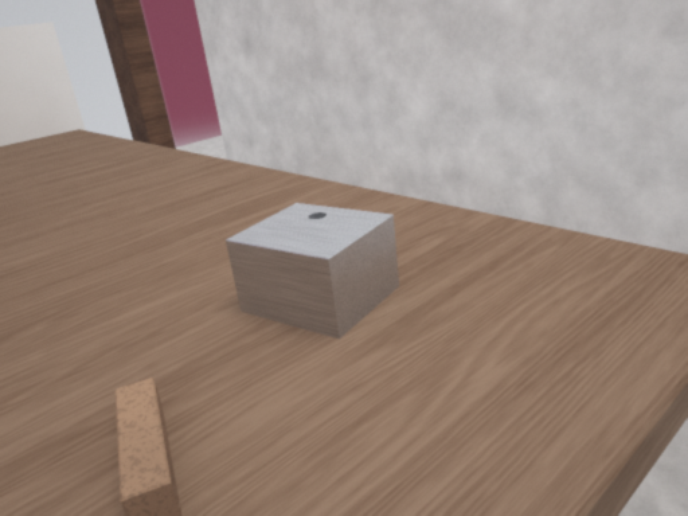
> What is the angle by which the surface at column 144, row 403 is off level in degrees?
0
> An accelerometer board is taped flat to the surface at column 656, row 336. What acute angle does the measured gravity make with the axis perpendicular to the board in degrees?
0
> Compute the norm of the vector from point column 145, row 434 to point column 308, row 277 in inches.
4.5
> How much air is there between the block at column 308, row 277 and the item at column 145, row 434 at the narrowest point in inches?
3.4
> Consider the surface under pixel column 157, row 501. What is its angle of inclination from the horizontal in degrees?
90
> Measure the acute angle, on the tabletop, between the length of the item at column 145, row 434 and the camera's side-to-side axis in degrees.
67
